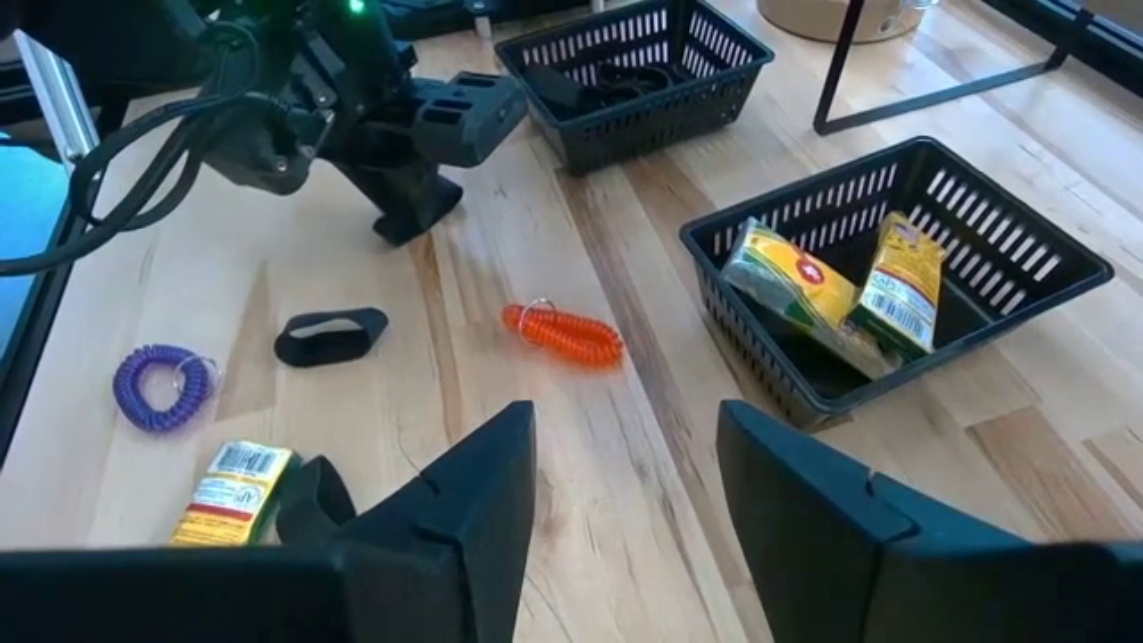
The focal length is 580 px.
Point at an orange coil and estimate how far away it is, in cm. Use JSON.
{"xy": [581, 338], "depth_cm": 30.2}
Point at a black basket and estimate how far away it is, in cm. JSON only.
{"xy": [1018, 267], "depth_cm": 28.0}
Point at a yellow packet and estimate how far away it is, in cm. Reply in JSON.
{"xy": [224, 518], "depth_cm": 24.5}
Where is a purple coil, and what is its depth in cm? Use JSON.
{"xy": [156, 420], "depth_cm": 28.7}
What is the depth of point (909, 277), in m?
0.27
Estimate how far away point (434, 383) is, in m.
0.30
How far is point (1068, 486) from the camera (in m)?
0.25
